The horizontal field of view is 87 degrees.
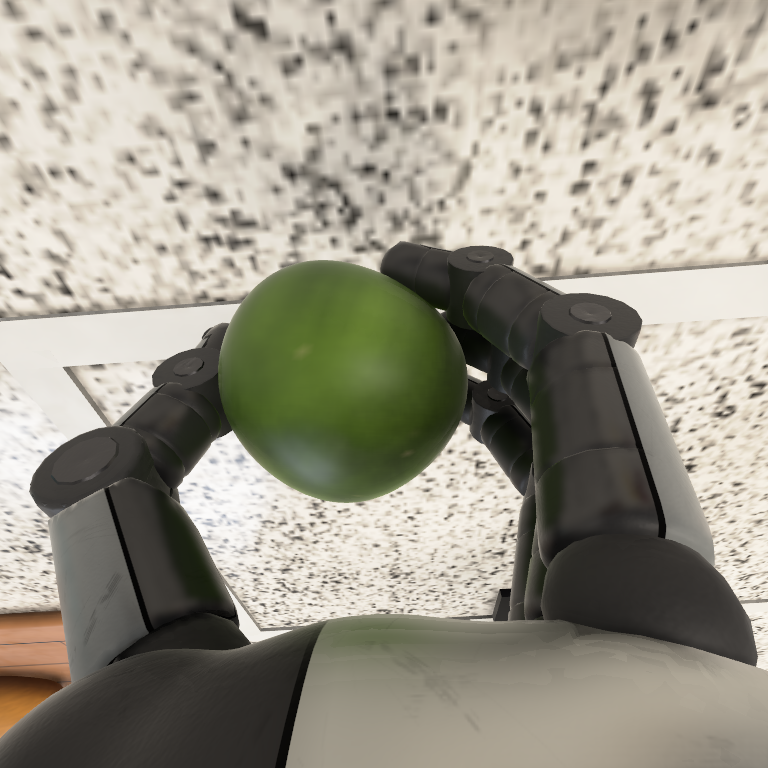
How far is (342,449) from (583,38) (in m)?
0.17

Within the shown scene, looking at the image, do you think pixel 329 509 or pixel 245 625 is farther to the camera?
pixel 245 625

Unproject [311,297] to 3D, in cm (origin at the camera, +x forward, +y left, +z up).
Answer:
(9.3, 1.7, 2.0)

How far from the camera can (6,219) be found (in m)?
0.18

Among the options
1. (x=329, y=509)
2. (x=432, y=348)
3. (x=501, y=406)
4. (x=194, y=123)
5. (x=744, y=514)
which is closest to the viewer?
(x=432, y=348)

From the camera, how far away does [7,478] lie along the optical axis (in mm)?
308

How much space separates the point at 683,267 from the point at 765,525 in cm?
34.0

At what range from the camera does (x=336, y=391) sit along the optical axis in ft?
0.28

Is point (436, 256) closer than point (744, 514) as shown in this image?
Yes

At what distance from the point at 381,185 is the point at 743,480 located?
38.1 cm

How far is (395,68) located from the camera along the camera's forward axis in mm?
154

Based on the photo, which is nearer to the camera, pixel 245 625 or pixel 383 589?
pixel 383 589

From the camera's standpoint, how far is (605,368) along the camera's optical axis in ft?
0.20

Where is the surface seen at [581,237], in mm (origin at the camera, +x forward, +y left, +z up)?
(199, -97, 72)

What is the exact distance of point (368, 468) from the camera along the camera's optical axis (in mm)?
96

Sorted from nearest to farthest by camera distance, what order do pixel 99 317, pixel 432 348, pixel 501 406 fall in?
1. pixel 432 348
2. pixel 501 406
3. pixel 99 317

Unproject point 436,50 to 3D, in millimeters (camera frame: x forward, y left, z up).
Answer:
(151, -20, 124)

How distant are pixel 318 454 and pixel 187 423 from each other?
3.5 centimetres

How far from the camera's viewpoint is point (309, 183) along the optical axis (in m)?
0.18

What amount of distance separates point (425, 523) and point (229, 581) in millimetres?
229

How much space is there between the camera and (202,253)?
19.9 cm

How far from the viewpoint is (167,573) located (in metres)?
0.07

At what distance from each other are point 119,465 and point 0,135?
0.17m
